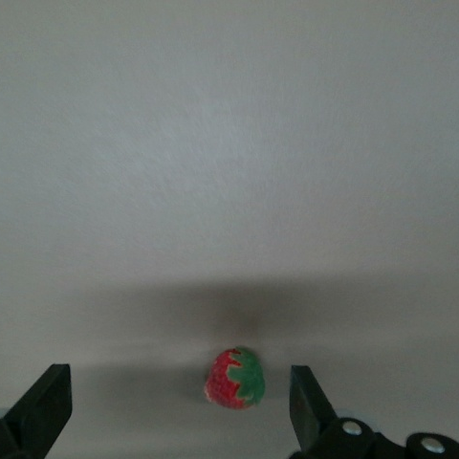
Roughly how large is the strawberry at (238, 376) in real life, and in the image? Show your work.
True size ≈ 3.1 cm
Opposite edges: (228, 407), (247, 350)
Size in the image = √((247 - 228)² + (407 - 350)²) = 60 px
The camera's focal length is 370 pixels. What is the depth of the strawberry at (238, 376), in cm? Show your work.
Depth = focal length × true size / size in the image = 370 × 3.1 / 60 = 19.1 cm
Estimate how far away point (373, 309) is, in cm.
21.1
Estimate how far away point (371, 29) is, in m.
0.206
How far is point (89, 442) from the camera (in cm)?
21.7
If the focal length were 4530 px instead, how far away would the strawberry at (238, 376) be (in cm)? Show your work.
Depth = focal length × true size / size in the image = 4530 × 3.1 / 60 = 234.1 cm
